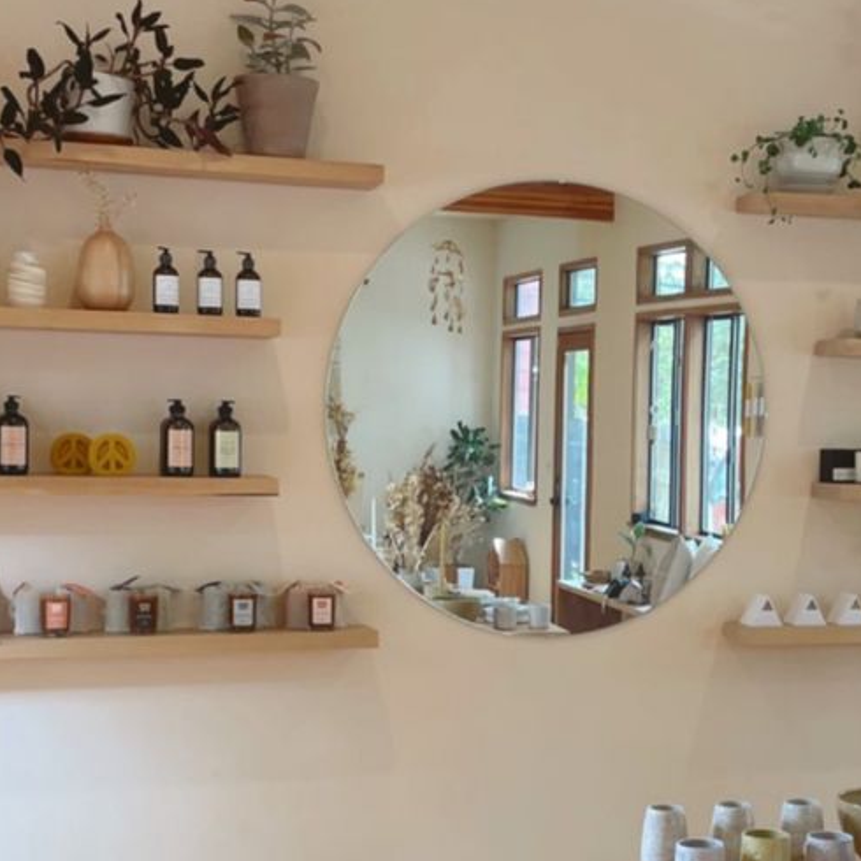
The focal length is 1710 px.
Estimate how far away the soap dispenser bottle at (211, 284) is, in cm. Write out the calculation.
Opposite edges: (210, 251), (210, 317)
True size ≈ 14.3 cm
Size in pixels = 317 - 251 = 66 px
Distance = focal length · true size / size in pixels = 1710 · 14.3 / 66 = 370.5 cm
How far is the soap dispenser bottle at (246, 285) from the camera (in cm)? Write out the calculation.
Opposite edges: (248, 252), (248, 319)
True size ≈ 14.5 cm
Size in pixels = 319 - 252 = 67 px
Distance = focal length · true size / size in pixels = 1710 · 14.5 / 67 = 370.1 cm
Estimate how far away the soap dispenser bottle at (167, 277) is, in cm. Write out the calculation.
Opposite edges: (166, 247), (166, 315)
True size ≈ 14.4 cm
Size in pixels = 315 - 247 = 68 px
Distance = focal length · true size / size in pixels = 1710 · 14.4 / 68 = 362.1 cm
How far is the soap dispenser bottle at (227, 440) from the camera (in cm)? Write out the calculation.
Opposite edges: (225, 400), (225, 480)
True size ≈ 17.3 cm
Size in pixels = 480 - 400 = 80 px
Distance = focal length · true size / size in pixels = 1710 · 17.3 / 80 = 369.8 cm
